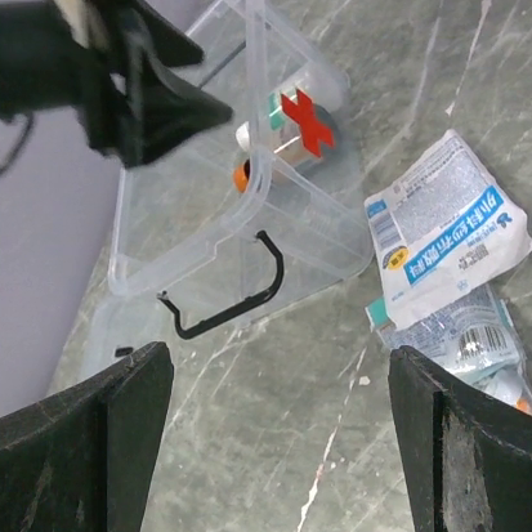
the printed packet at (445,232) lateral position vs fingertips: Right 9.1 cm.
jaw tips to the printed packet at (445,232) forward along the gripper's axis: 14.2 cm.
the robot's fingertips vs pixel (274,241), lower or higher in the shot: Lower.
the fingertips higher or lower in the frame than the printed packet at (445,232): Lower.
